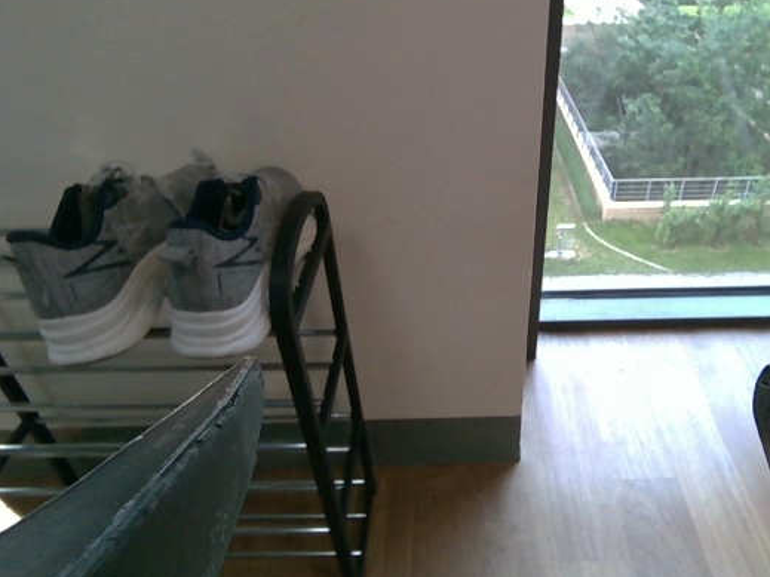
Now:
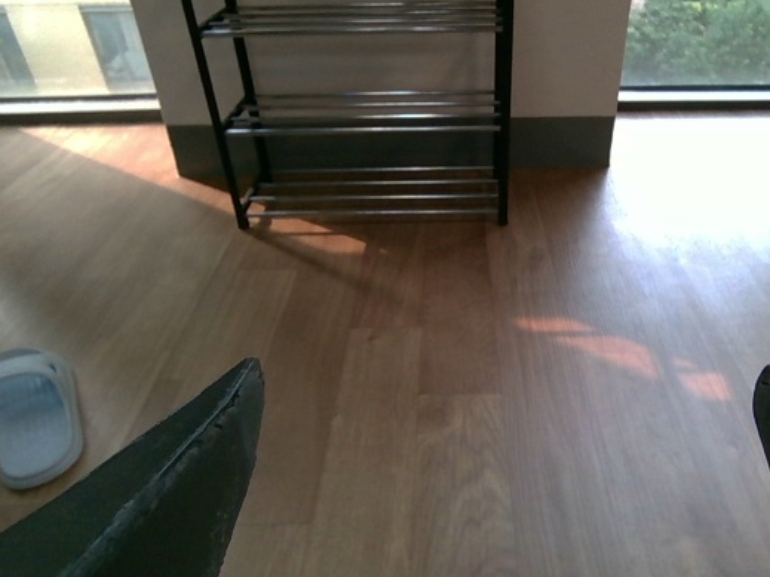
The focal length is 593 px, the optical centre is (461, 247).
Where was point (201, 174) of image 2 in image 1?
hidden
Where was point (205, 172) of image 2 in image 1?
hidden
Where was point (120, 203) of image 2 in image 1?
hidden
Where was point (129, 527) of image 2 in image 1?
on the gripper
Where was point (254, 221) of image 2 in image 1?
hidden
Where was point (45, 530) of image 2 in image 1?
on the gripper
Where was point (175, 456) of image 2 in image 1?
on the gripper
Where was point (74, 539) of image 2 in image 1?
on the gripper
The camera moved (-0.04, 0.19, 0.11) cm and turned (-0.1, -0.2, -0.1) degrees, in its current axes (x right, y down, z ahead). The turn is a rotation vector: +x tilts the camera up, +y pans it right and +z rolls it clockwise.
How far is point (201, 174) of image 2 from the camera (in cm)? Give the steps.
Same point in image 1: hidden, so can't triangulate
Estimated depth ≈ 129.7 cm
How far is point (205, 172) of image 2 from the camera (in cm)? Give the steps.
Same point in image 1: hidden, so can't triangulate
Estimated depth ≈ 130.6 cm
